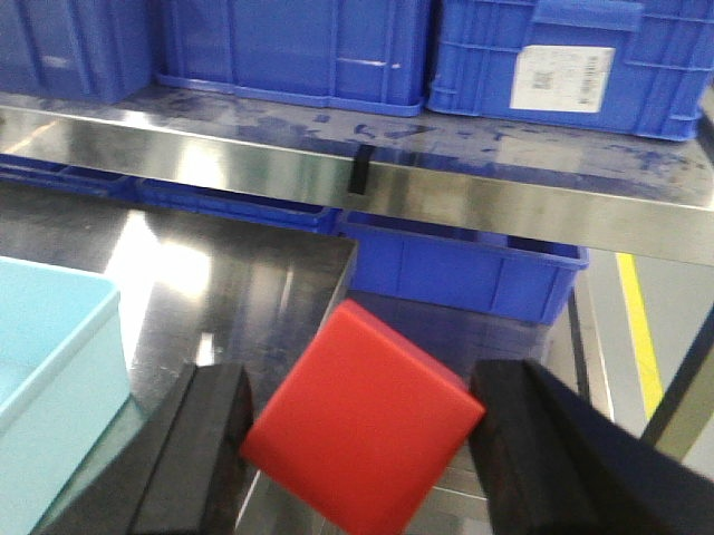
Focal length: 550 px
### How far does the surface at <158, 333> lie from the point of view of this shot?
Estimated at 47.0 cm.

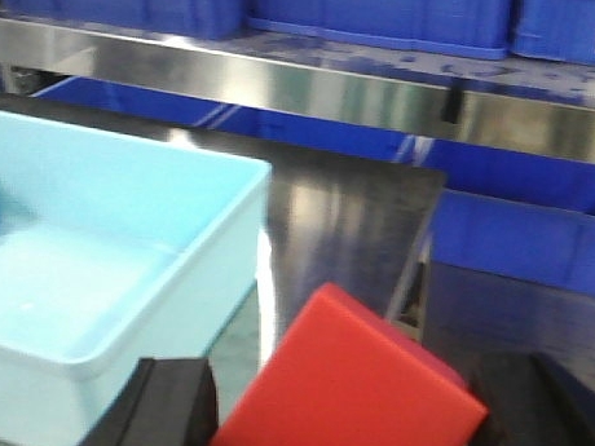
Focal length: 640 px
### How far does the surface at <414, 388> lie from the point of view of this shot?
Estimated at 10.8 cm.

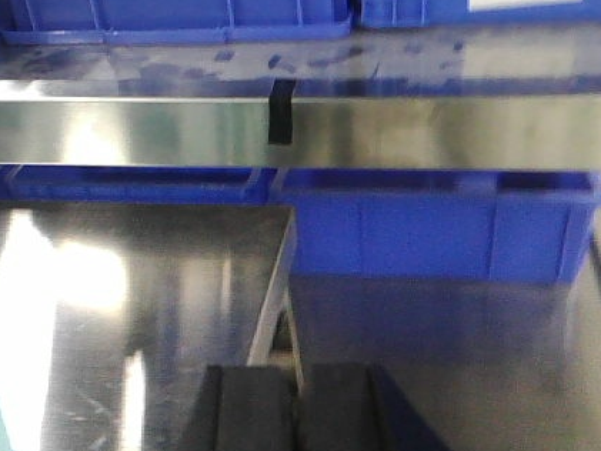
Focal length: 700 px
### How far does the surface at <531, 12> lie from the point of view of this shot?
Estimated at 63.2 cm.

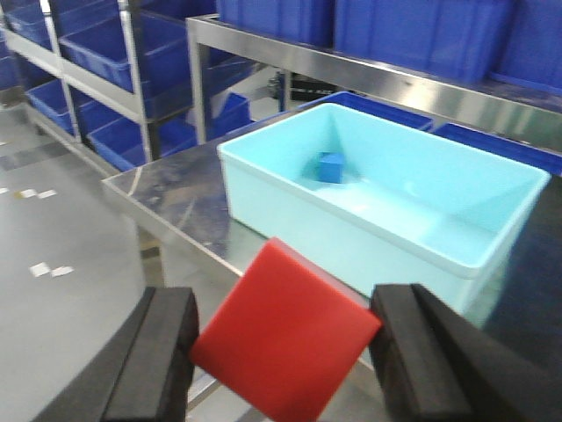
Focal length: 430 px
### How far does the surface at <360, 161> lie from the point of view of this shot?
Estimated at 65.4 cm.

